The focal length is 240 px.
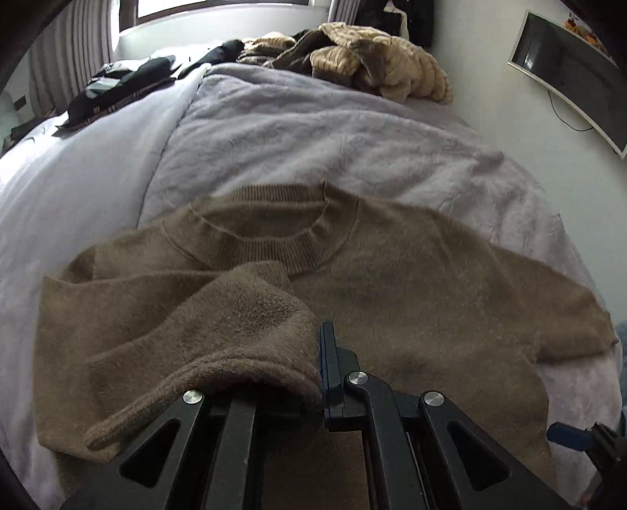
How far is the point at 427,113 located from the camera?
43.3 cm

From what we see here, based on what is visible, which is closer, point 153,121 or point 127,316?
point 127,316

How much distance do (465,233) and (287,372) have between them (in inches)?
9.06

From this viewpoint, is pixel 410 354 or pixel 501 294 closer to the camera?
pixel 410 354

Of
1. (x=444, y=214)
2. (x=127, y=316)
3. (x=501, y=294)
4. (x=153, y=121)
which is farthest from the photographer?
(x=153, y=121)

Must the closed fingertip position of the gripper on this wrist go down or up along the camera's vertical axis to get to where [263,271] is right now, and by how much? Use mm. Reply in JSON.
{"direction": "up", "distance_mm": 32}

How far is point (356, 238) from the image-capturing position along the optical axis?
204 mm

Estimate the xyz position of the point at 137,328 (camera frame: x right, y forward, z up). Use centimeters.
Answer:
(-11.7, 12.3, -4.0)

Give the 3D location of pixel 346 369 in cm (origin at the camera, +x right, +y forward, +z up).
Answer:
(1.2, 9.1, -4.1)

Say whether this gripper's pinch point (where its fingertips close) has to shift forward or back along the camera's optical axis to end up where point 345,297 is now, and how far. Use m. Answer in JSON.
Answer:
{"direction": "forward", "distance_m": 0.038}

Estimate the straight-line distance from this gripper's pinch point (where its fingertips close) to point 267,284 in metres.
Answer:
0.042

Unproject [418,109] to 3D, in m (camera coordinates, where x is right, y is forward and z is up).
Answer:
(0.243, 0.445, 0.373)

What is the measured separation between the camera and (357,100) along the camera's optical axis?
357mm

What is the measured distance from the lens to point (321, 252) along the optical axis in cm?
19.3

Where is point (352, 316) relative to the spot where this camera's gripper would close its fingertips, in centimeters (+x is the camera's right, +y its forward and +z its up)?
(2.5, 3.1, 0.2)

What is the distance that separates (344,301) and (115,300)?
168 mm

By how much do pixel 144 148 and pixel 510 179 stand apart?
0.594m

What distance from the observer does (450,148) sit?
30.8 cm

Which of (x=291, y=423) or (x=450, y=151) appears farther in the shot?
(x=450, y=151)

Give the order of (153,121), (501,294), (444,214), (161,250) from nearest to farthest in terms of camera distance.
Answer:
1. (161,250)
2. (501,294)
3. (444,214)
4. (153,121)

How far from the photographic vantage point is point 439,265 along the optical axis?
0.196 metres

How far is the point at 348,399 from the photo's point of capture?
2.94 inches

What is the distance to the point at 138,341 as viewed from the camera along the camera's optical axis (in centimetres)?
11.3

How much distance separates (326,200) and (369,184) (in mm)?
62

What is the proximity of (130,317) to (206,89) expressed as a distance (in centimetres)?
50.4

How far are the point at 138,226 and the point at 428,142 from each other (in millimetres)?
393

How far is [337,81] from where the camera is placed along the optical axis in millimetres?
439
